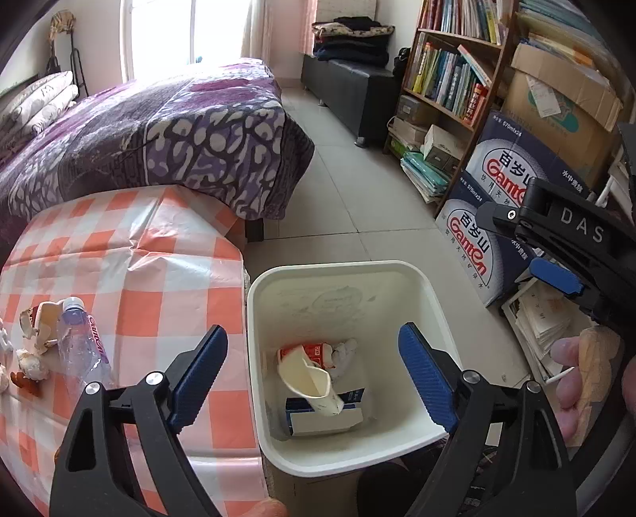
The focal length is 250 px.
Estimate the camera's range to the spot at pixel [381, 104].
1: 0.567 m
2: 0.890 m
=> 2: 0.890 m
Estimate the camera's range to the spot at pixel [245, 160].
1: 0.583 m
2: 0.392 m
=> 2: 0.392 m
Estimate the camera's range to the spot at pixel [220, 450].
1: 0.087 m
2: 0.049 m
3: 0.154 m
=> 3: 0.154 m
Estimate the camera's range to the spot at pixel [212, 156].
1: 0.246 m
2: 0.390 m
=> 2: 0.390 m
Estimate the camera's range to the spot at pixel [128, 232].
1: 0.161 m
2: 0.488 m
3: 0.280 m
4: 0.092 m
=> 3: 0.280 m
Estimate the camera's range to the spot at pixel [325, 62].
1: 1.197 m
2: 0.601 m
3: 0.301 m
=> 1: 1.197 m
